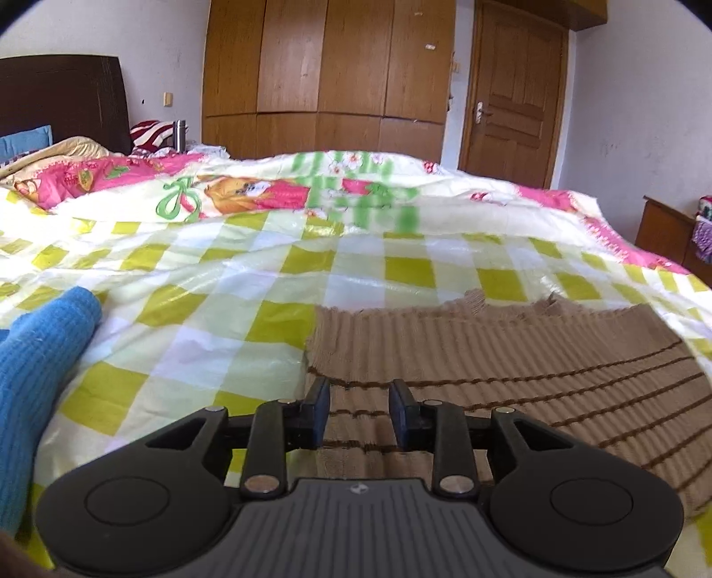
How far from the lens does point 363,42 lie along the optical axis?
5.176 feet

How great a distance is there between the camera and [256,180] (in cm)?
56.5

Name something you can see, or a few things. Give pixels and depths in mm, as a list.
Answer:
- floral quilt (289, 195): 512 mm
- wardrobe (329, 75): 1707 mm
- yellow-checked bedspread (356, 275): 338 mm
- door (511, 98): 2128 mm

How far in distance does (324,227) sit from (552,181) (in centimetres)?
292.6

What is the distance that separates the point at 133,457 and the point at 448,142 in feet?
9.26

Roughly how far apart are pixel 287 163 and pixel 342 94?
1383 millimetres

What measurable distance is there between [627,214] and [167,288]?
2.44 m

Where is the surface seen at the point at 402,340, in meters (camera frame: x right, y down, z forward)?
(0.033, 0.023, 0.243)

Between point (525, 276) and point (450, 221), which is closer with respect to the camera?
point (525, 276)

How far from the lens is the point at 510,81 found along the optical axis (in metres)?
2.05

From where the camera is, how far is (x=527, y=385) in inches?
8.49

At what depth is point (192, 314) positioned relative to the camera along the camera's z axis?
0.26m

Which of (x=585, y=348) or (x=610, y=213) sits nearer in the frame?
(x=585, y=348)

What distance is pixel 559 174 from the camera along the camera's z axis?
7.981ft

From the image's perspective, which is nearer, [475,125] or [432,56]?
[432,56]

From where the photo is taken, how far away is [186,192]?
0.50 m

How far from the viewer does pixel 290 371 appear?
22.3 cm

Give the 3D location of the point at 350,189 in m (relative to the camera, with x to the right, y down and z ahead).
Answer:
(-0.015, -0.252, 0.669)
